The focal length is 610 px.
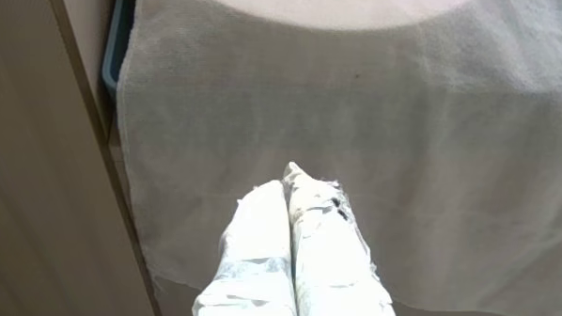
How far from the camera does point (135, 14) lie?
1.104 ft

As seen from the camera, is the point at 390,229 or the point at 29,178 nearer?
the point at 29,178

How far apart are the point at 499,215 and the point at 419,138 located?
0.103m

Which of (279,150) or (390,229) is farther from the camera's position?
(390,229)

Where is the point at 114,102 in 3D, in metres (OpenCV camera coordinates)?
(-0.099, -0.032, 0.351)

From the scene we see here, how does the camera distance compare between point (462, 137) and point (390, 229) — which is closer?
point (462, 137)

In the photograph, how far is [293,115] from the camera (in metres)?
0.346

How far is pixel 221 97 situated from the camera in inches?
13.33

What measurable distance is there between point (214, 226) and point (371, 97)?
14.4 centimetres

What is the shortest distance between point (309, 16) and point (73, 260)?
0.852ft

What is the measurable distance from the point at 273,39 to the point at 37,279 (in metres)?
0.292

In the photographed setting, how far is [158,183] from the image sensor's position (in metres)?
0.384

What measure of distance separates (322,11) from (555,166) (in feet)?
0.571

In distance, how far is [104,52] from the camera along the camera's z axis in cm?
34.5

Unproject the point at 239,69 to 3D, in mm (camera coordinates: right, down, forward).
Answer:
(-24, -46, 329)

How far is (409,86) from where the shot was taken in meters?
0.334

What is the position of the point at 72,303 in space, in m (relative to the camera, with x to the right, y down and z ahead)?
(-0.185, 0.128, 0.505)

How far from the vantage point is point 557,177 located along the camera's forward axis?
1.261ft

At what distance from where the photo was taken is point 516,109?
0.347 metres

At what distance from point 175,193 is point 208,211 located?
26 millimetres

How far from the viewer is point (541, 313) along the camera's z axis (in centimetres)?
51.8
